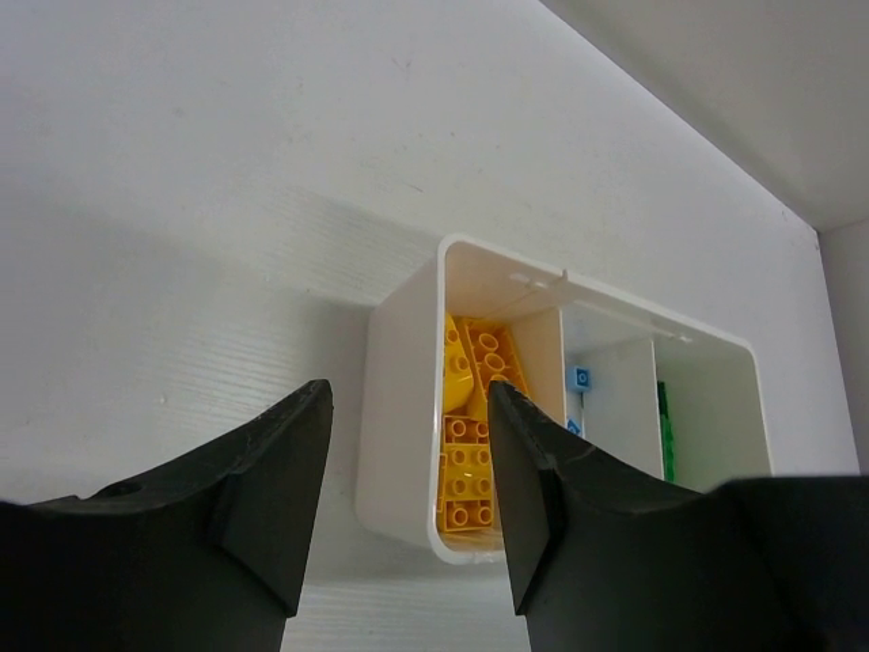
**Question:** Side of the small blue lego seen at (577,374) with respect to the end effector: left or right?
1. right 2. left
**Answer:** 1.

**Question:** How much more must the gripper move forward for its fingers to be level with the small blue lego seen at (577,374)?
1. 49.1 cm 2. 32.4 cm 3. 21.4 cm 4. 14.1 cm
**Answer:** 4.

